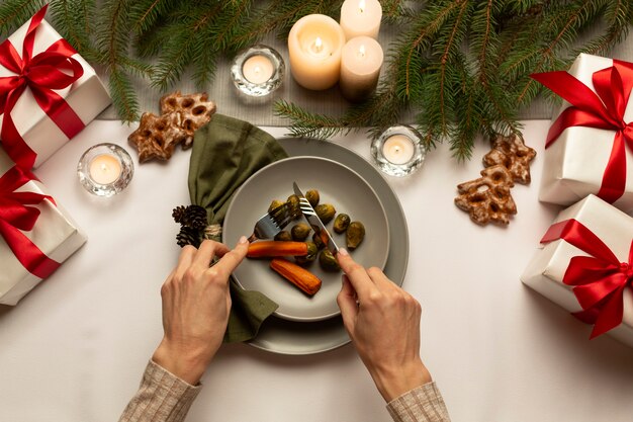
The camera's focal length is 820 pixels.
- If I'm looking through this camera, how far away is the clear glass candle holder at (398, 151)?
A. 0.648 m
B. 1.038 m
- B
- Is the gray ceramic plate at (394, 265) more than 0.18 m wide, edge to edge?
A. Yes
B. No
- A
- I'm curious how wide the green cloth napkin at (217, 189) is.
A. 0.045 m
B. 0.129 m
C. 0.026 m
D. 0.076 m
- B
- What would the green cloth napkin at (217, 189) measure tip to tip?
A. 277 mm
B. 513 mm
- A
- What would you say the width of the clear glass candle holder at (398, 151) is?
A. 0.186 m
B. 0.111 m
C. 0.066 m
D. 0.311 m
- C
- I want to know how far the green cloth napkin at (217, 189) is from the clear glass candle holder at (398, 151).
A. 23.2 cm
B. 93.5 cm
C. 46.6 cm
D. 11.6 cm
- A
